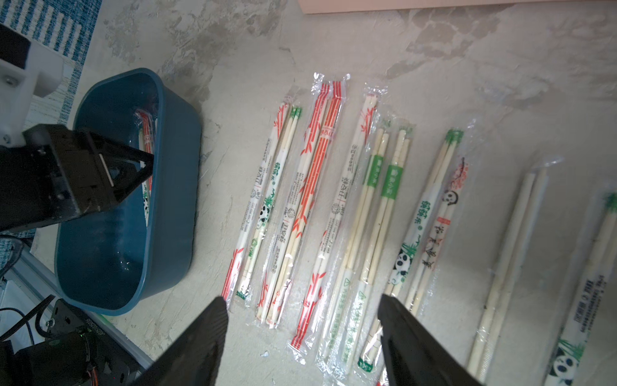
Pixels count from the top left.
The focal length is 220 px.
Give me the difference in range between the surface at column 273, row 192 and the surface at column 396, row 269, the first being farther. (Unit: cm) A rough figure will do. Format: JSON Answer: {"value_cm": 5}
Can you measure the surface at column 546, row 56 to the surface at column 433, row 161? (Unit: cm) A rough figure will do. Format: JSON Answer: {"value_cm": 11}
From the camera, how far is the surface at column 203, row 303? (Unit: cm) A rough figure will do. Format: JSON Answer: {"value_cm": 26}
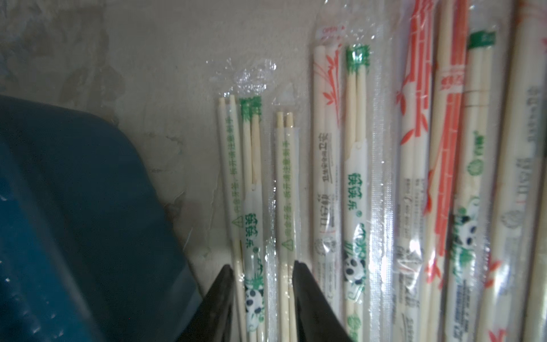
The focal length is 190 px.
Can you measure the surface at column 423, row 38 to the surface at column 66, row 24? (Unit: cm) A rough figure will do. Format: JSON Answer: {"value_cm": 19}
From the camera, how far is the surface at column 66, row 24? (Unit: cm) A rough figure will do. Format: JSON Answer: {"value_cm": 11}
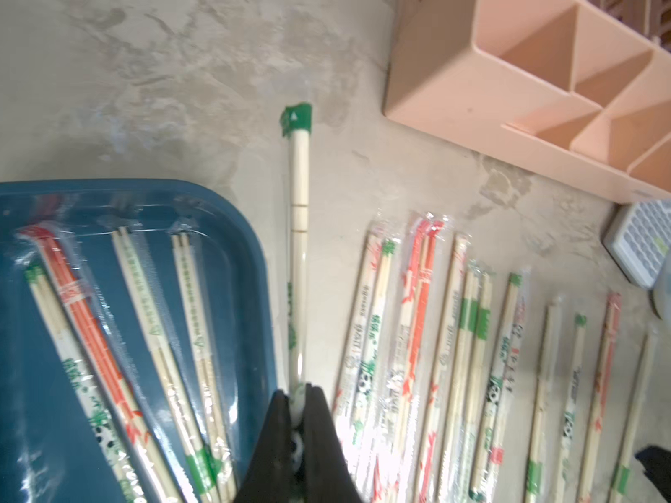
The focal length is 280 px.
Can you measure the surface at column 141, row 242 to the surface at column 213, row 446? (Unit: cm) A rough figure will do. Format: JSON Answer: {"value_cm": 14}
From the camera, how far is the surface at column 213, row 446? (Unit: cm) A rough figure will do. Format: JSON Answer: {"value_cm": 19}
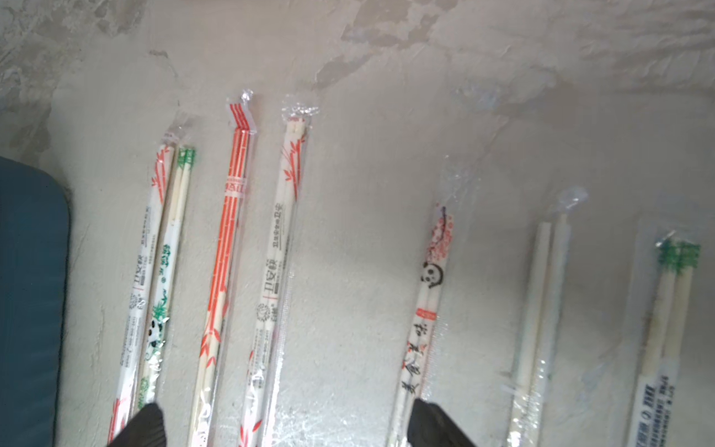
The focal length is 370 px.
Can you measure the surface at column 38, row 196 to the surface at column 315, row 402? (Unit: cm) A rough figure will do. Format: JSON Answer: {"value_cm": 22}
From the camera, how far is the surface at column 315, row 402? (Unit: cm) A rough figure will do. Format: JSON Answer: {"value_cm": 20}
